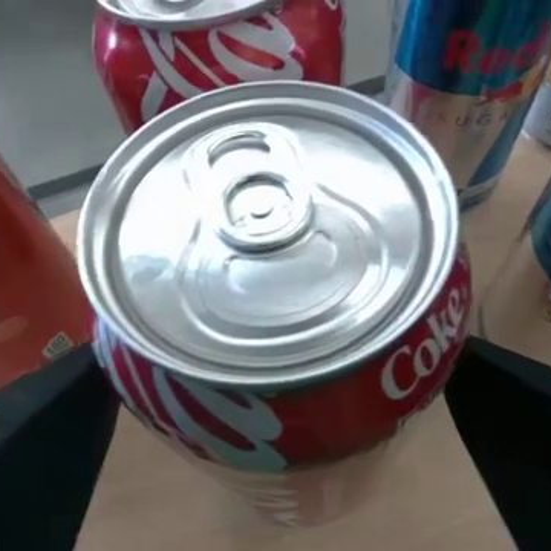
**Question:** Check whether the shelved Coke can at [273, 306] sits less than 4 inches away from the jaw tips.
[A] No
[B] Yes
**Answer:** B

